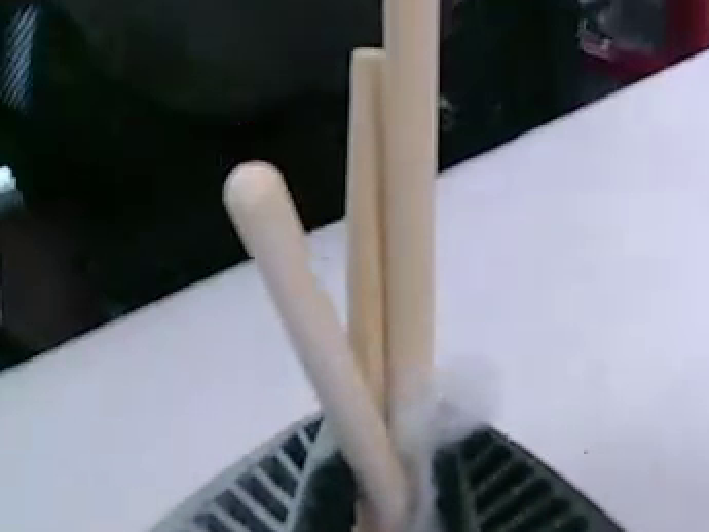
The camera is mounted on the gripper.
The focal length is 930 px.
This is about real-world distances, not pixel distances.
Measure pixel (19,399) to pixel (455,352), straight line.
20.5 centimetres
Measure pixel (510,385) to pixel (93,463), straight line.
18.6 centimetres
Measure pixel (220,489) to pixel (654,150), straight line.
35.8 centimetres
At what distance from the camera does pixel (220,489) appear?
11.4 centimetres
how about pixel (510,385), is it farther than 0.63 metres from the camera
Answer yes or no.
no
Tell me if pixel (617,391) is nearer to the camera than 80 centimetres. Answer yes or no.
yes
